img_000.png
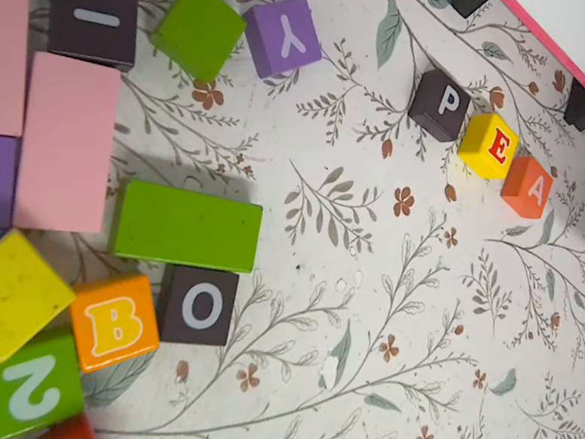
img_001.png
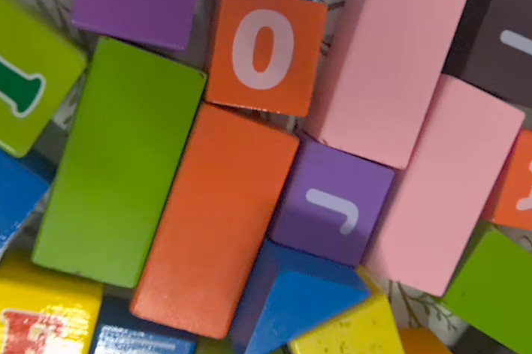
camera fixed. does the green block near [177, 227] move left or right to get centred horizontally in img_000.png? Right
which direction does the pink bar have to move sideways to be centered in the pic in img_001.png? Left
